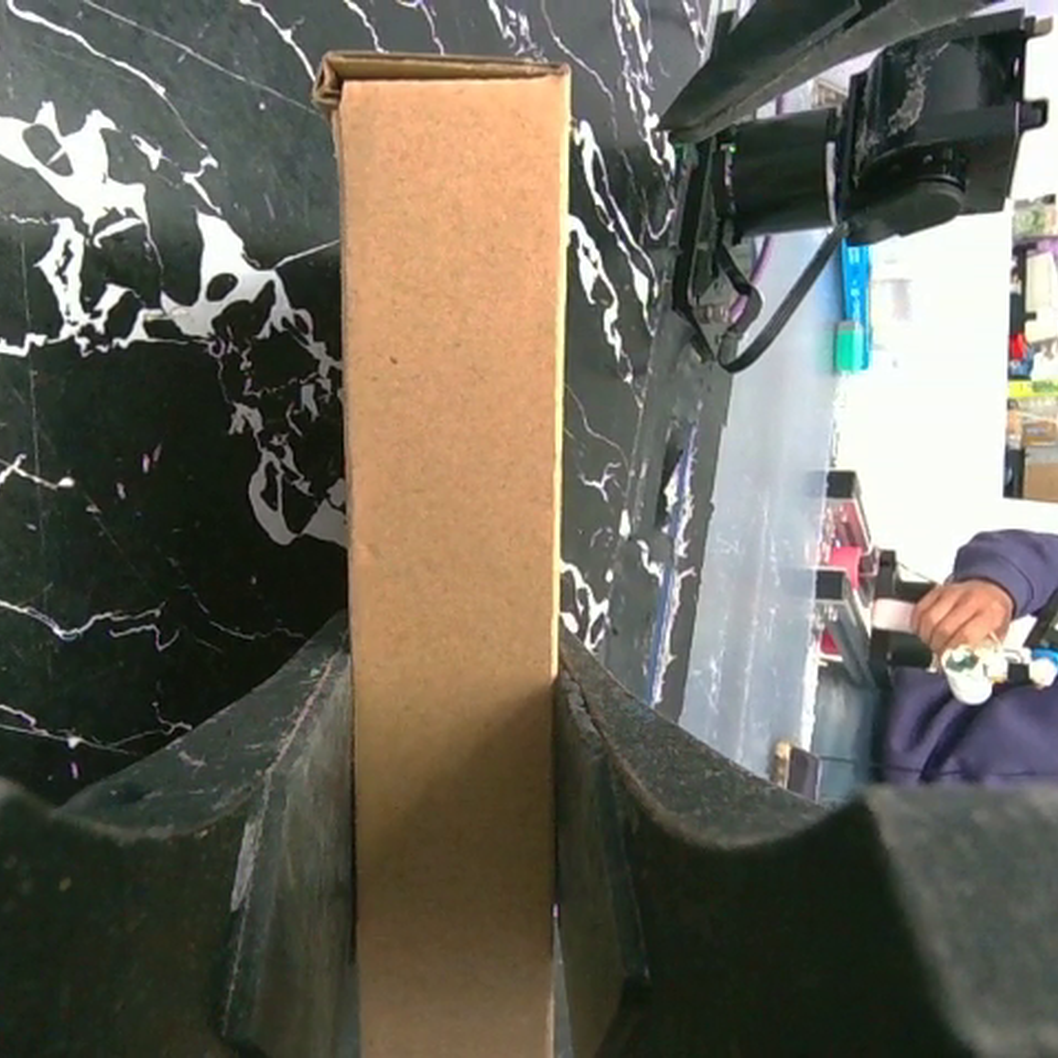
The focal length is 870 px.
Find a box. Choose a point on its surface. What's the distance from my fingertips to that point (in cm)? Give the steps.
Where the fingertips would meet: at (453, 644), depth ≈ 14.9 cm
Box: at (452, 144), depth ≈ 10.5 cm
Forward = object depth − fingertip depth = 10.5 − 14.9 = -4.4 cm
Right of the fingertips ≈ 0.0 cm
Down from the fingertips ≈ -6.7 cm
Total distance = √(forward² + right² + down²) = √((-4.4)² + 0.0² + (-6.7)²) = 8.0 cm
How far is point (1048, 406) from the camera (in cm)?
247.0
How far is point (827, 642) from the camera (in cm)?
92.5
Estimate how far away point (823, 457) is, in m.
0.86
